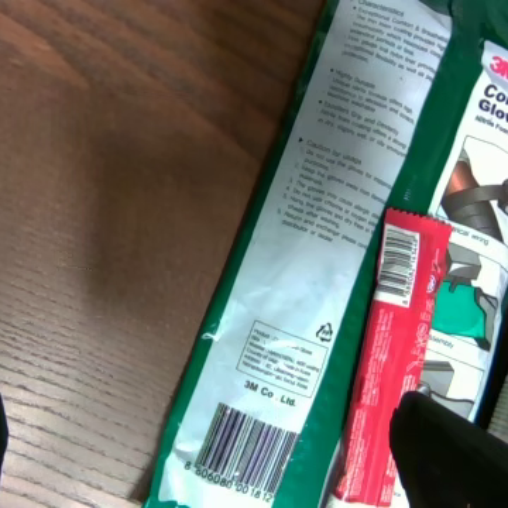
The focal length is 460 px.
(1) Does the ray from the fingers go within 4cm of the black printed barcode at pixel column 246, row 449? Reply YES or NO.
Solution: NO
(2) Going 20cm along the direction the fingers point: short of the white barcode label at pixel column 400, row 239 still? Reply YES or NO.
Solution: NO
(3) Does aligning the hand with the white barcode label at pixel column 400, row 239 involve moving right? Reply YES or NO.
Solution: YES
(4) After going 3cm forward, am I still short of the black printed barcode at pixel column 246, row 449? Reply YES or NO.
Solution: YES
